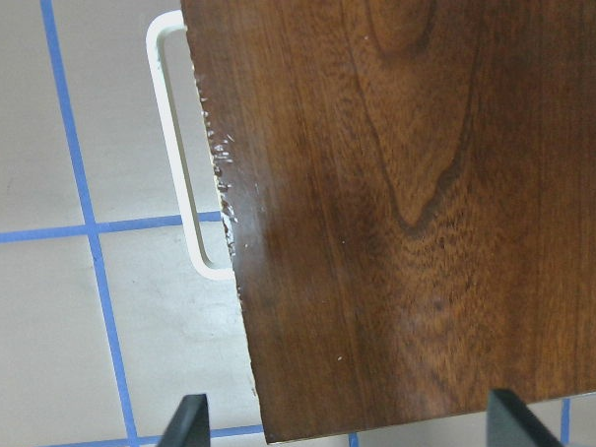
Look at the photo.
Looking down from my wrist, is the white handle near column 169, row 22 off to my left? Yep
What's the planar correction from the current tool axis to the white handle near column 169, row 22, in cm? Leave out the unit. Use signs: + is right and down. (-10, -17)
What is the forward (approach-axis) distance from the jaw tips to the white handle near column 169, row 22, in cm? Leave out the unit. 13
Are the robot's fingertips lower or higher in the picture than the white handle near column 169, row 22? Lower
